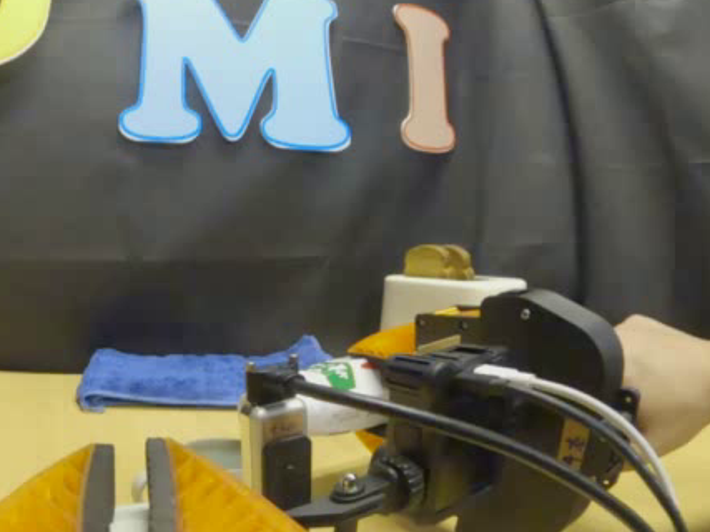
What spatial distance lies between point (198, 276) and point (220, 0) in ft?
1.711

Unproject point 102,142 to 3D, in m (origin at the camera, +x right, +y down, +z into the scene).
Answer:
(-0.353, -0.203, 0.672)

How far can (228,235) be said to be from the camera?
2.552ft

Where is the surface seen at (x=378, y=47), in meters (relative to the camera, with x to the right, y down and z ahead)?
(0.075, -0.452, 0.935)

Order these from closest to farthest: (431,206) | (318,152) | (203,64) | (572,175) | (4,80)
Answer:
1. (4,80)
2. (203,64)
3. (318,152)
4. (431,206)
5. (572,175)

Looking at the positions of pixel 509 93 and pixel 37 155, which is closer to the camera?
pixel 37 155

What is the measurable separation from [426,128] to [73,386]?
0.791m

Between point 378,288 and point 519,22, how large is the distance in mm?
789

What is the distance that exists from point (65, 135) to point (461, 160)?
2.417ft

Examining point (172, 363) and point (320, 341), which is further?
point (320, 341)

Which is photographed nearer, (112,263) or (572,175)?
(112,263)

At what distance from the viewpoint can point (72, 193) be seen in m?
0.653

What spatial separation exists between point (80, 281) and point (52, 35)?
43.2cm

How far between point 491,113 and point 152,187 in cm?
74.2

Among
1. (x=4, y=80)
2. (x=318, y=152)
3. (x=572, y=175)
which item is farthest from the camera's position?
(x=572, y=175)

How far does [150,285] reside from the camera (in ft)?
2.384

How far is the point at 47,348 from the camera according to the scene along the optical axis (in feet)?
2.191

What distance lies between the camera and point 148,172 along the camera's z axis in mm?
710

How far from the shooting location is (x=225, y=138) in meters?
0.769

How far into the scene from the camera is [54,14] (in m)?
0.622

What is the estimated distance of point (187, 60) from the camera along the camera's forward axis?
73.3 centimetres

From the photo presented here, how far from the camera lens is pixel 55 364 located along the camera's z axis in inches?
26.74

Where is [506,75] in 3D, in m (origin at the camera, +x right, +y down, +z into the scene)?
(0.376, -0.444, 1.093)
